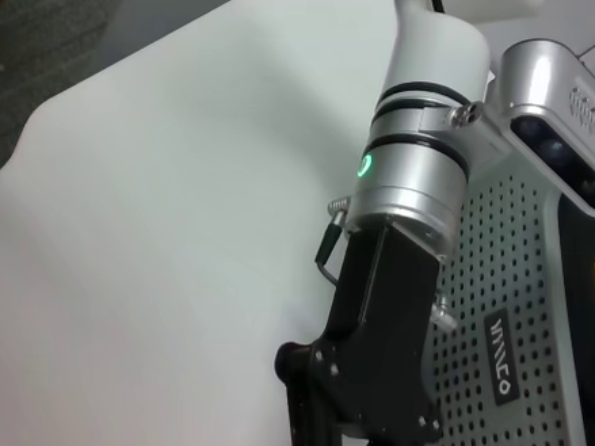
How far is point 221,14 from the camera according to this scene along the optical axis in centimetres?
64.0

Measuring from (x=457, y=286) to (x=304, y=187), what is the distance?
0.454ft

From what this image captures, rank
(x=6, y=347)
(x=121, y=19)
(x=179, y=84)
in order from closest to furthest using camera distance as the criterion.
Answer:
(x=6, y=347) → (x=179, y=84) → (x=121, y=19)

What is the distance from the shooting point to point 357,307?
397mm

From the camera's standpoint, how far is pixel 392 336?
40.0 cm

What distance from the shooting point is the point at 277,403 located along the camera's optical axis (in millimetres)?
542

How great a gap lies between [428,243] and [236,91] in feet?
0.819

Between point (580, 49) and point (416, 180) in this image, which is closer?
point (416, 180)

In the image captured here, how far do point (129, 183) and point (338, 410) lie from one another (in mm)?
245

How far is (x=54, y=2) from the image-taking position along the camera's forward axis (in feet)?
4.854

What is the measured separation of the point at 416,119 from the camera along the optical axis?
439 millimetres

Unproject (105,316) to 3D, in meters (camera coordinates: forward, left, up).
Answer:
(0.512, 0.119, -0.058)

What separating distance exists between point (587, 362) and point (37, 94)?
1.163 metres

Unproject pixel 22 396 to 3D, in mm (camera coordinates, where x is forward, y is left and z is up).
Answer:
(475, 157, -99)

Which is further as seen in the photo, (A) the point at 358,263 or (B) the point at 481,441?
(B) the point at 481,441

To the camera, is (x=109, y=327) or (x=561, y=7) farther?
(x=561, y=7)

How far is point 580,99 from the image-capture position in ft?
1.289

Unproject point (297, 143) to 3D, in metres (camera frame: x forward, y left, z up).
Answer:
(0.628, 0.000, 0.062)

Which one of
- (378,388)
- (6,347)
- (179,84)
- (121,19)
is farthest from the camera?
(121,19)

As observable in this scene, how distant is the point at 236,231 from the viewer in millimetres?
577

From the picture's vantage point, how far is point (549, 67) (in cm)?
38.8

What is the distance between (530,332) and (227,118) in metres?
0.266

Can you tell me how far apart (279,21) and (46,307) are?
0.304 meters
